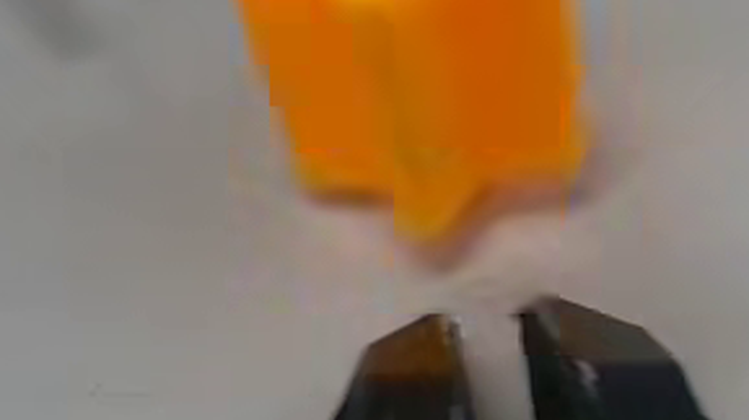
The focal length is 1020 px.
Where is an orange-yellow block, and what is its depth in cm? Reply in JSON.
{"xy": [408, 24], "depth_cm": 9.2}
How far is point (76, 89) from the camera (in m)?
0.133
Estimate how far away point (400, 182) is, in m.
0.105
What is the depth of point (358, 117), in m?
0.102
